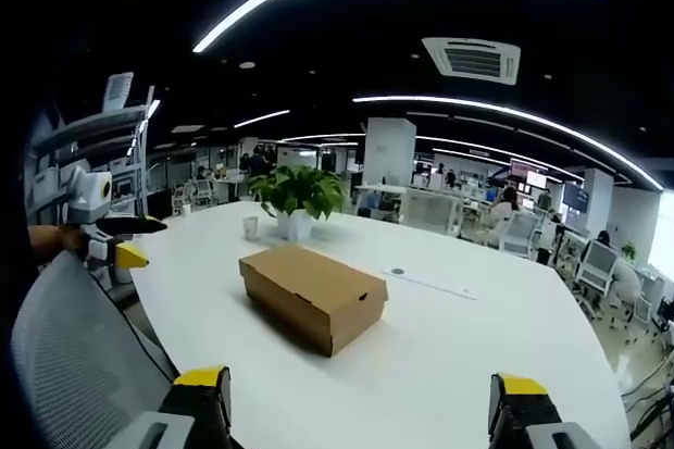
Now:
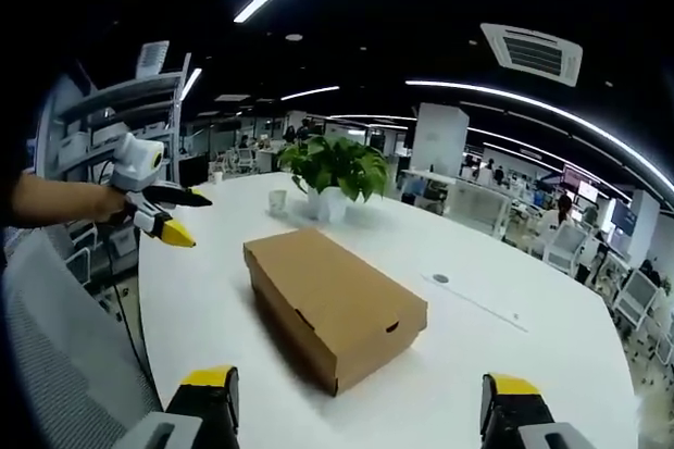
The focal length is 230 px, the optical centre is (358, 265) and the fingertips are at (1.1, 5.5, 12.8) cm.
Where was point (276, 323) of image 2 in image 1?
[275, 314]
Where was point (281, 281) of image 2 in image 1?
[277, 278]
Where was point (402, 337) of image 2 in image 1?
[372, 307]
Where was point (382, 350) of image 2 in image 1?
[360, 318]
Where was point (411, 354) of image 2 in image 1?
[383, 325]
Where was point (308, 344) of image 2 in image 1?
[305, 318]
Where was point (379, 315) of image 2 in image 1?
[354, 290]
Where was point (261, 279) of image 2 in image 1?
[258, 283]
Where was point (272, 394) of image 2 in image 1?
[279, 361]
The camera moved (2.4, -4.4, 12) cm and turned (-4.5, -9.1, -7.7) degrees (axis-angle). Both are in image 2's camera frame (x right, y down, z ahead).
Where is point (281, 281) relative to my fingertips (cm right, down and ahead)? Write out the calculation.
Same point in image 1: (277, 278)
Lens distortion: small
With the camera's turn undone = (277, 278) rotated by (4.5, 9.1, 7.7) degrees = (316, 252)
Parallax in x = 316 - 281 = 35 px
Pixels from centre = 316 - 358 = -42 px
Depth = (focal length * move right - pixels from centre * move ahead) / parallax = (230 * 2.4 - (-42) * 12) / 35 = (552 - (-504)) / 35 = 1056 / 35 = 30.2 cm
Right of the camera: about -10.6 cm
Down from the camera: about 2.1 cm
Offset = (right, down, depth) - fingertips = (-10.6, 2.1, 30.2) - (1.1, 5.5, 12.8) = (-11.7, -3.4, 17.4) cm
If I closed now, would that point be between the fingertips? no
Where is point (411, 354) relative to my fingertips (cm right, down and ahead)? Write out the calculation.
Same point in image 1: (383, 325)
Lens distortion: too large to triangulate
Depth by eye: about 33.0 cm
Right of the camera: about 8.2 cm
Down from the camera: about 13.8 cm
Offset = (right, down, depth) - fingertips = (8.2, 13.8, 33.0) - (1.1, 5.5, 12.8) = (7.1, 8.3, 20.2) cm
If I closed now, would that point be between the fingertips? no
